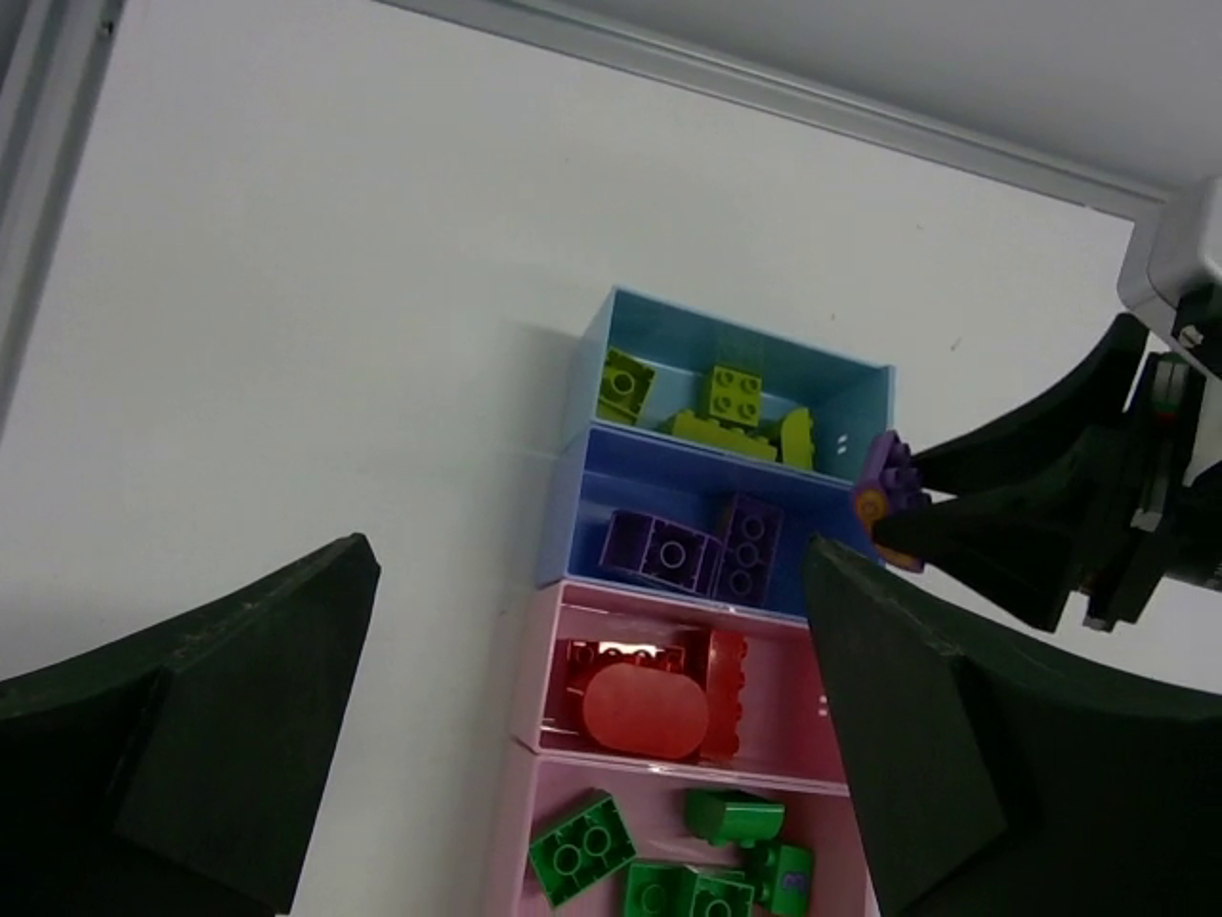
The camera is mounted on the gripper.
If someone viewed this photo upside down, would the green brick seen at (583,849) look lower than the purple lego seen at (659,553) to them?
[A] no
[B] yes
A
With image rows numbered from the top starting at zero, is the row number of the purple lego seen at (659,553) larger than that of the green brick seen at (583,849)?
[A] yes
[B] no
B
